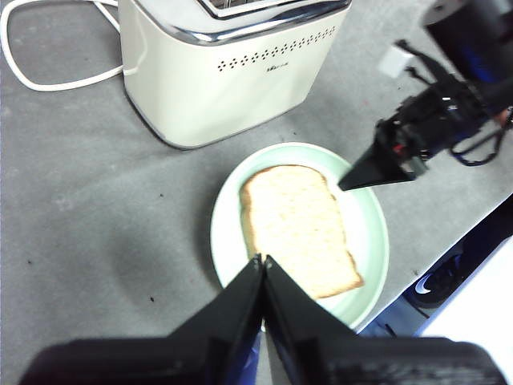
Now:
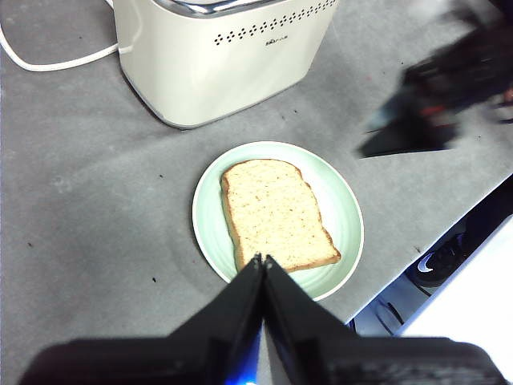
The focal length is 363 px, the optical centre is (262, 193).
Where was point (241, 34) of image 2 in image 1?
[243, 61]
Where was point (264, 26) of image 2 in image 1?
[265, 53]
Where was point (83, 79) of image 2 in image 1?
[88, 99]
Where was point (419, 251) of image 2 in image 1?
[417, 273]
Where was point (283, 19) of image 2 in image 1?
[284, 47]
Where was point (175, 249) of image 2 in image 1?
[174, 269]
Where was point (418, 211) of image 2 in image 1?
[415, 233]
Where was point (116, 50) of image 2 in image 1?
[121, 71]
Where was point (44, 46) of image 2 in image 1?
[50, 66]
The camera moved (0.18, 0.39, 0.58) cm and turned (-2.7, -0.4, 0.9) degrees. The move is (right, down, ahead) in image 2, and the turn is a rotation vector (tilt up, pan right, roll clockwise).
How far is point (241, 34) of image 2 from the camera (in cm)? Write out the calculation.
Same point in image 1: (243, 61)
Lens distortion: small
Without the rotation = (243, 61) rotated by (2.7, 0.4, -0.9) degrees = (243, 42)
Shift in y = 42 - 34 = 8 px, too small to triangulate
Depth ~ 35.8 cm
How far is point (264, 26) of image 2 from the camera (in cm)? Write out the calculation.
Same point in image 1: (265, 53)
Lens distortion: small
Without the rotation = (265, 53) rotated by (2.7, 0.4, -0.9) degrees = (265, 33)
Shift in y = 33 - 26 = 7 px, too small to triangulate
Depth ~ 36.6 cm
